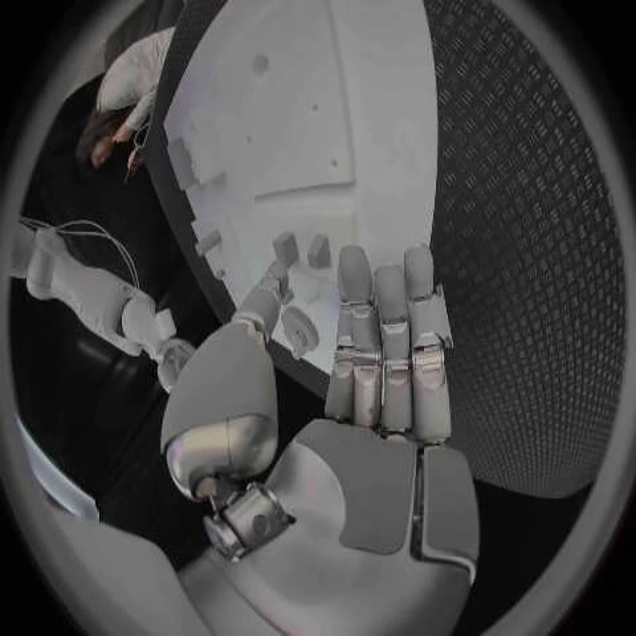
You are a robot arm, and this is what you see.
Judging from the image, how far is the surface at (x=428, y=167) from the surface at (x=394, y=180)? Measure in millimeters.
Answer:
About 22 mm
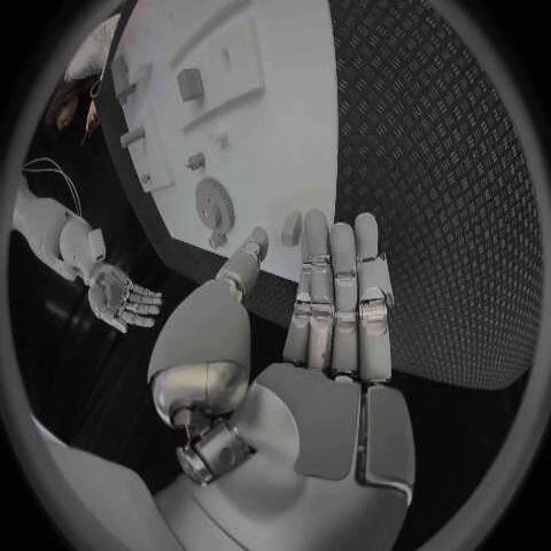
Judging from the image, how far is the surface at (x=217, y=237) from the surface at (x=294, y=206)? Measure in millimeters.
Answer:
About 119 mm
